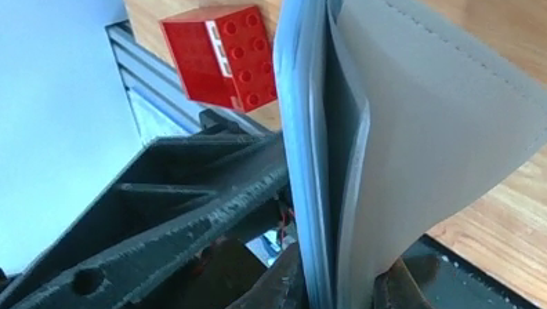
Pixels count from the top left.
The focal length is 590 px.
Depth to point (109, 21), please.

26.9 in

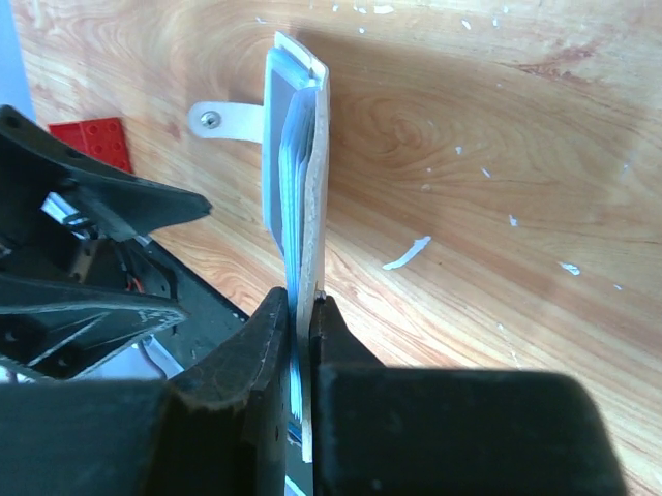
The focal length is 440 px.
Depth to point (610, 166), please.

5.7 in

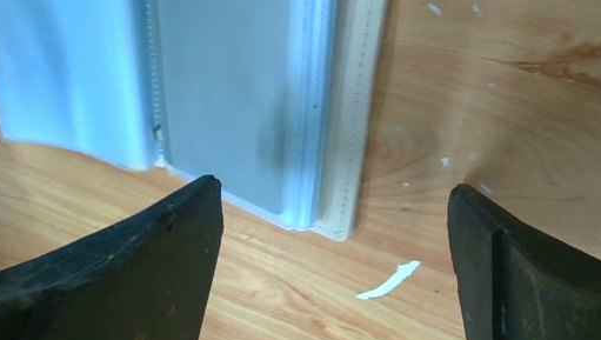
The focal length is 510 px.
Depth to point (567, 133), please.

4.9 in

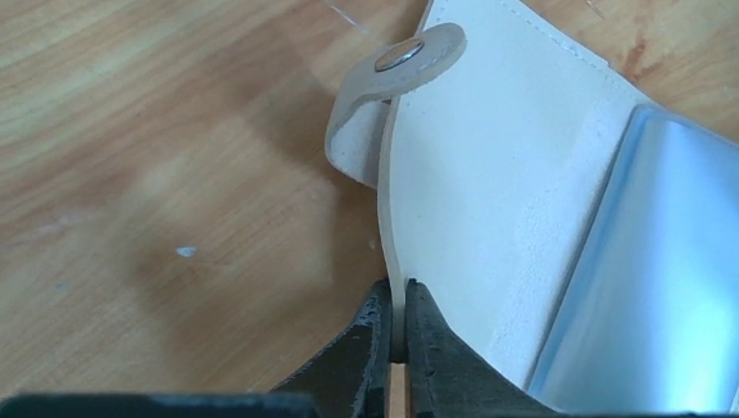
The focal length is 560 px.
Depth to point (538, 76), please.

6.3 in

